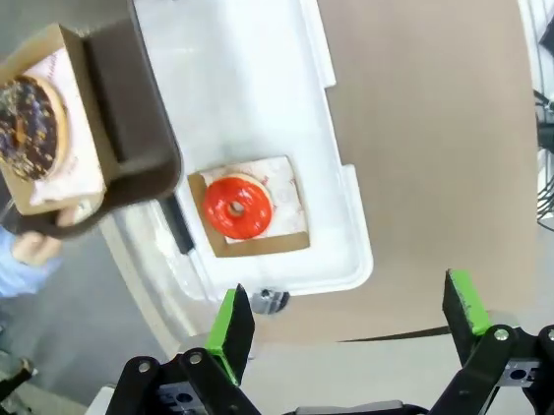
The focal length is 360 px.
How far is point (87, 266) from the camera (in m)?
1.80
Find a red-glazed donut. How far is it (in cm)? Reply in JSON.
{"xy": [237, 203], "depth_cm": 45.8}
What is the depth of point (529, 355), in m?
0.08
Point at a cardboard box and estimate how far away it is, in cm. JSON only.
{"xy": [293, 242], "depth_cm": 47.6}
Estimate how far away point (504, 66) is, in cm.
38.5
